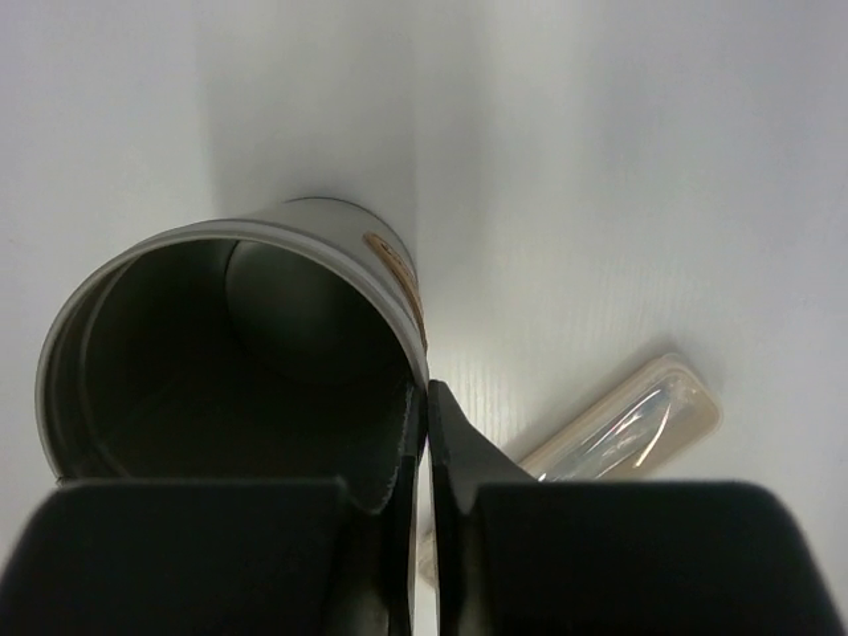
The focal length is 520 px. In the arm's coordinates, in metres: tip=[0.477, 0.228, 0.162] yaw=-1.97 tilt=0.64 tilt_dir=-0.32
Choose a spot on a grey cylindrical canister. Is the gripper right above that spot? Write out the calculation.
Grey cylindrical canister: at (255, 345)
Spot straight below the gripper: (441, 298)
Gap right in the image ≈ -0.090 m
Gap up in the image ≈ -0.015 m
Image right, in the arm's axes = (cos(yaw), sin(yaw)) = (cos(-1.97), sin(-1.97)) = (-0.389, -0.921)
Image up, in the arm's axes = (-sin(yaw), cos(yaw)) = (0.921, -0.389)
Move = gap right × image right + gap up × image up = -0.090 × (-0.389, -0.921) + (-0.015) × (0.921, -0.389) = (0.021, 0.089) m
New position = tip + move = (0.477, 0.228) + (0.021, 0.089) = (0.498, 0.317) m
Distance to move = √(0.021² + 0.089²) = 0.091 m
Lined up (within 0.02 m)? 0.091 ≥ 0.02, so no
